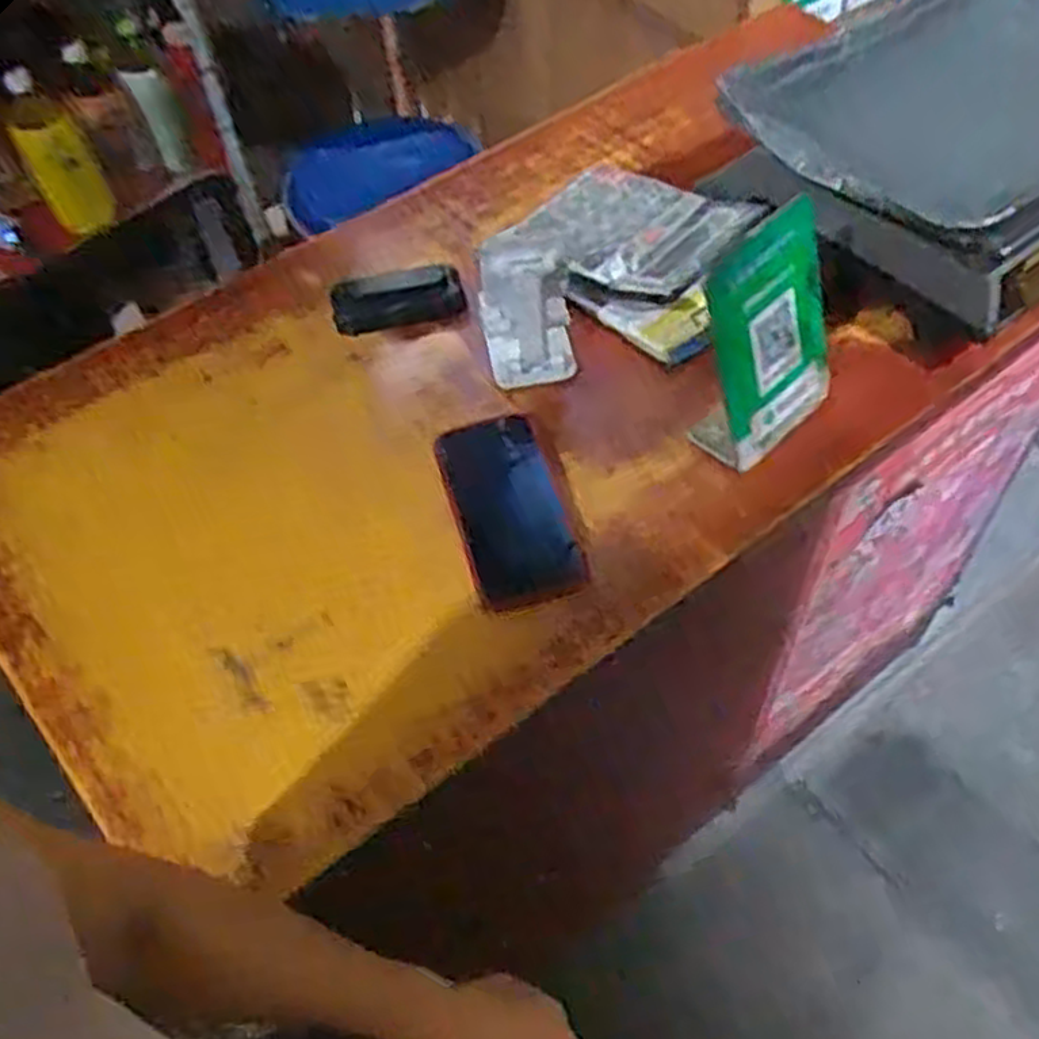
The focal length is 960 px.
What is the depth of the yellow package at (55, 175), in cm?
137.1
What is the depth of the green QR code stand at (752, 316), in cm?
67.6
